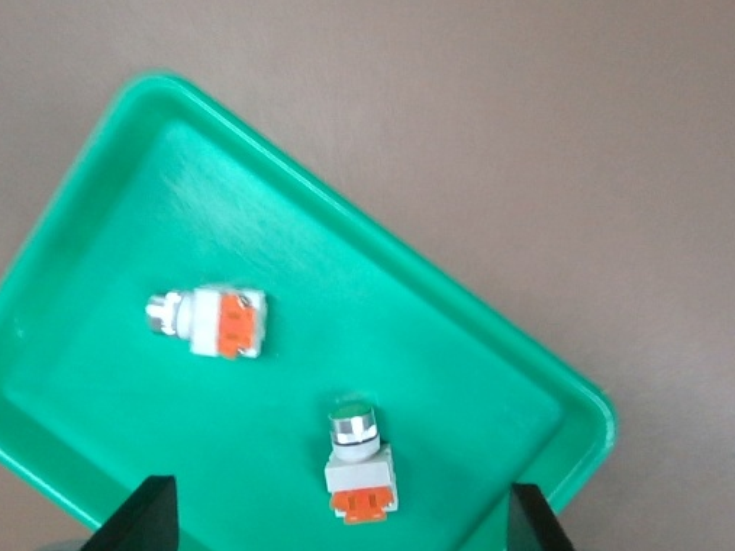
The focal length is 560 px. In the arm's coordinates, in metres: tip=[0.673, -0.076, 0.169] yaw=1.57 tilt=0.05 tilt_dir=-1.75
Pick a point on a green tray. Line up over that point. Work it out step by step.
Green tray: at (176, 197)
Spot straight below the gripper: (376, 381)
Error right in the picture ~ -0.117 m
Error up in the picture ~ 0.112 m
Picture right, in the arm's axes = (cos(yaw), sin(yaw)) = (cos(1.57), sin(1.57)) = (0.001, 1.000)
Picture up, in the arm's axes = (-sin(yaw), cos(yaw)) = (-1.000, 0.001)
Move = error right * picture right + error up * picture up = -0.117 * (0.001, 1.000) + 0.112 * (-1.000, 0.001) = (-0.112, -0.117) m
Target = tip + move = (0.673, -0.076) + (-0.112, -0.117) = (0.561, -0.193) m
Distance to move = sqrt((-0.112)**2 + (-0.117)**2) = 0.162 m
Already lined up (within 0.02 m)? 0.162 >= 0.02, so no
